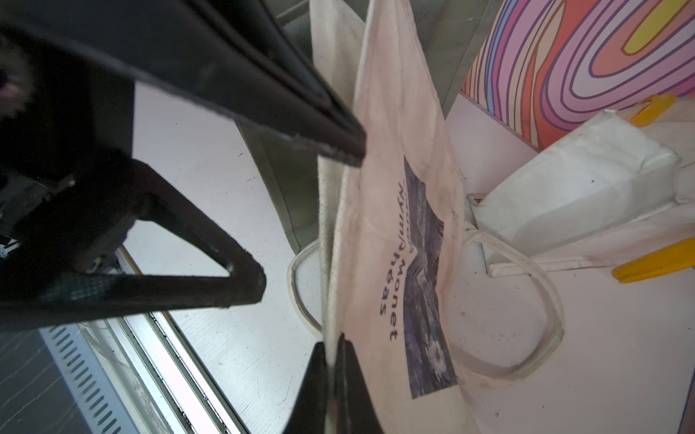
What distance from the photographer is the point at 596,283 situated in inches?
16.95

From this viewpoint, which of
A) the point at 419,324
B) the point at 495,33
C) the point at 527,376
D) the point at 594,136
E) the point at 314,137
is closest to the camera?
the point at 314,137

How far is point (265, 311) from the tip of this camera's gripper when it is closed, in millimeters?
315

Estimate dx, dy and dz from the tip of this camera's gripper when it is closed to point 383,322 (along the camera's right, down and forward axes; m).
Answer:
(0.024, 0.001, 0.031)

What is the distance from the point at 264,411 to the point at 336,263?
13.53 inches

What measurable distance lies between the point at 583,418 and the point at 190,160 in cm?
74.7

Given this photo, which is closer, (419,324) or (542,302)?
(419,324)

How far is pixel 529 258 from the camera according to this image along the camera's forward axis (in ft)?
1.274

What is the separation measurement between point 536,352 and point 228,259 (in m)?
0.493

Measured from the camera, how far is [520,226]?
386 mm

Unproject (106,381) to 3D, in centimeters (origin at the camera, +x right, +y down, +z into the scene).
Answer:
(-30.9, 20.8, 32.7)

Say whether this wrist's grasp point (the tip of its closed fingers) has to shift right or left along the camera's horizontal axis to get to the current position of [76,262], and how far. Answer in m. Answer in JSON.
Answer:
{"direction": "left", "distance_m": 0.081}

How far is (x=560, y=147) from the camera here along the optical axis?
30.9cm

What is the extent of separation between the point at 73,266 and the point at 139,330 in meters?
0.372

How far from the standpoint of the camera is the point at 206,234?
99 millimetres

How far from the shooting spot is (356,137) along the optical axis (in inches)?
3.00

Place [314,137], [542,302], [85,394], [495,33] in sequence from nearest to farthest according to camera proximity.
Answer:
[314,137] → [85,394] → [542,302] → [495,33]

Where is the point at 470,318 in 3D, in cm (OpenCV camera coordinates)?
(21.8, 15.3, 39.3)

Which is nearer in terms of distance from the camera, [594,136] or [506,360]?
[594,136]

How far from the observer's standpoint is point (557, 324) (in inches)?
15.64

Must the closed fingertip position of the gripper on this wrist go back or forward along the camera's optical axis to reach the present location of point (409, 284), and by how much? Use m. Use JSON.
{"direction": "forward", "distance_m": 0.059}

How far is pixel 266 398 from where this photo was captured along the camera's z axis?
0.338 meters

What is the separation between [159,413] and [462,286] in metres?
0.473

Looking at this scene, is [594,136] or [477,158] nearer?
[594,136]

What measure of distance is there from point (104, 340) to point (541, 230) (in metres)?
0.641

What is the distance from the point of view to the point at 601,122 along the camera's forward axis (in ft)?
0.870

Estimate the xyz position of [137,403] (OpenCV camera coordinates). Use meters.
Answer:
(-0.263, 0.231, 0.321)
